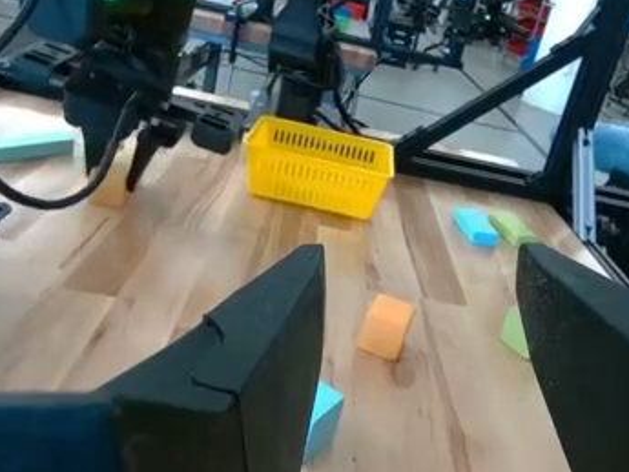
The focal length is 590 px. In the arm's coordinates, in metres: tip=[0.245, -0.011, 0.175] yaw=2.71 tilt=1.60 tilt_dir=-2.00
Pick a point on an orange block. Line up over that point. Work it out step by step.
Orange block: at (391, 312)
Going straight down, the gripper lands: below the picture
Offset right in the picture: about 0.039 m
Offset up in the picture: about 0.257 m
Picture right, in the arm's axes = (cos(yaw), sin(yaw)) = (cos(2.71), sin(2.71)) = (-0.908, 0.418)
Picture up, in the arm's axes = (-sin(yaw), cos(yaw)) = (-0.418, -0.908)
Move = offset right * picture right + offset up * picture up = 0.039 * (-0.908, 0.418) + 0.257 * (-0.418, -0.908) = (-0.143, -0.217) m
New position = tip + move = (0.245, -0.011) + (-0.143, -0.217) = (0.102, -0.228) m
Length of the move = sqrt((-0.143)^2 + (-0.217)^2) = 0.260 m
Lined up to begin with (within 0.02 m)? 0.260 >= 0.02, so no
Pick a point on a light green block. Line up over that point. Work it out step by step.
Light green block: at (507, 336)
Going straight down, the gripper lands: below the picture
Offset right in the picture: about 0.142 m
Offset up in the picture: about 0.302 m
Picture right, in the arm's axes = (cos(yaw), sin(yaw)) = (cos(2.71), sin(2.71)) = (-0.908, 0.418)
Picture up, in the arm's axes = (-sin(yaw), cos(yaw)) = (-0.418, -0.908)
Move = offset right * picture right + offset up * picture up = 0.142 * (-0.908, 0.418) + 0.302 * (-0.418, -0.908) = (-0.255, -0.215) m
New position = tip + move = (0.245, -0.011) + (-0.255, -0.215) = (-0.010, -0.226) m
Length of the move = sqrt((-0.255)^2 + (-0.215)^2) = 0.334 m
Lined up to begin with (within 0.02 m)? 0.334 >= 0.02, so no
